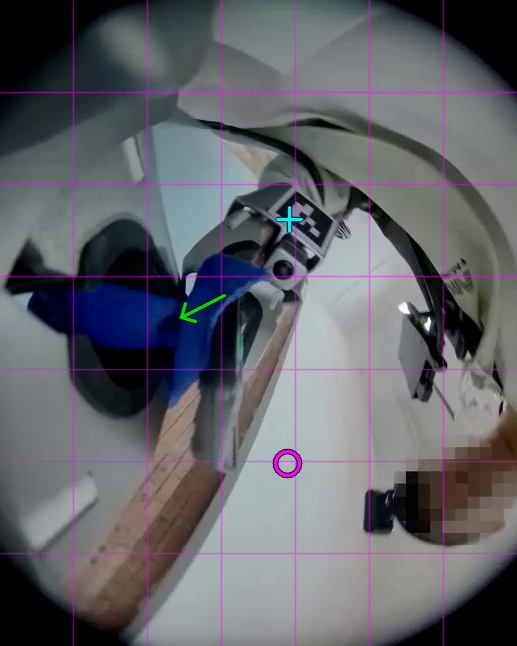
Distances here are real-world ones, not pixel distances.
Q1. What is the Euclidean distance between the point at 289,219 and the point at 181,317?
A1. approx 10.0 centimetres

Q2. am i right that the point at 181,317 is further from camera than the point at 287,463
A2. no

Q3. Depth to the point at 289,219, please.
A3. 9.6 centimetres.

